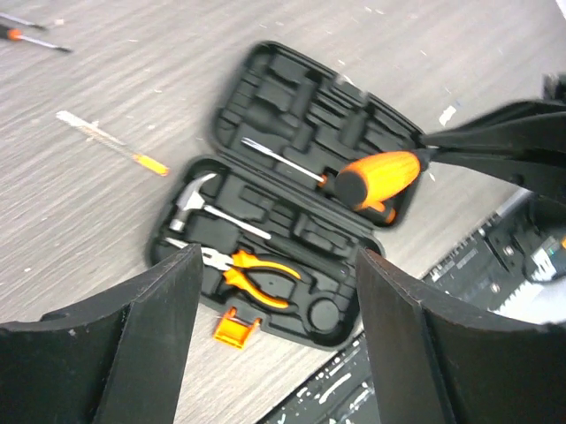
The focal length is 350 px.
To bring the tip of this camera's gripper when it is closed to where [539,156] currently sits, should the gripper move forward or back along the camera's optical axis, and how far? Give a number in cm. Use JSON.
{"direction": "forward", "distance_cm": 6.7}

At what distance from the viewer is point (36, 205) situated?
1.172ft

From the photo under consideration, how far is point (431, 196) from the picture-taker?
18.38 inches

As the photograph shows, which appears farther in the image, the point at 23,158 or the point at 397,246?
the point at 397,246

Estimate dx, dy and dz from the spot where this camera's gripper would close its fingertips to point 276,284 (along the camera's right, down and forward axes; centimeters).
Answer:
(-0.6, 6.3, 23.9)

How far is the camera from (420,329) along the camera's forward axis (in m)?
0.079

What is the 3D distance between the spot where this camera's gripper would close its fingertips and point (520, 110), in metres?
0.214

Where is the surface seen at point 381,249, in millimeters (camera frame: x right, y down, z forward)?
(115, 42, 407)

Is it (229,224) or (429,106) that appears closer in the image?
(229,224)

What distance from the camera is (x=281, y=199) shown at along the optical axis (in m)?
0.389

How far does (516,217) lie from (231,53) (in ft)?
1.474

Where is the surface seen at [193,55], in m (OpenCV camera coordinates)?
(-0.106, -0.186, 0.404)

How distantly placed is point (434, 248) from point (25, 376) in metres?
0.479

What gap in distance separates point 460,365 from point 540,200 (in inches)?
20.76

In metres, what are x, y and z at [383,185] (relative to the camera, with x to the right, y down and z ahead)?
(0.055, -0.015, 0.192)

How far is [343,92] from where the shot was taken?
0.408 metres

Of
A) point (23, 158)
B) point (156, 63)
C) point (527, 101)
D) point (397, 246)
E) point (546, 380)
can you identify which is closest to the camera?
point (546, 380)

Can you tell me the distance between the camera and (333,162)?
40.9 centimetres

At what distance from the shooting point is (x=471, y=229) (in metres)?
0.480

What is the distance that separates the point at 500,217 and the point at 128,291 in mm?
530

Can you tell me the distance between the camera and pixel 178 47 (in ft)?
1.314

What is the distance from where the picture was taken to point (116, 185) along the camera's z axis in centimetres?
37.6

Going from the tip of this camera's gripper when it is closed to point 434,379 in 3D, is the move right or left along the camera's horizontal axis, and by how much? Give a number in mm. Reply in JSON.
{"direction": "right", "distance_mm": 34}

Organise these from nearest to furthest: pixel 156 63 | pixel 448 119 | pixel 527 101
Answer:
1. pixel 527 101
2. pixel 156 63
3. pixel 448 119

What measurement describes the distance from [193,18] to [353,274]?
1.188 ft

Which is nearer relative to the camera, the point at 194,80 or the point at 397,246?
the point at 194,80

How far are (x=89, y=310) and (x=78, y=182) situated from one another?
34.4 centimetres
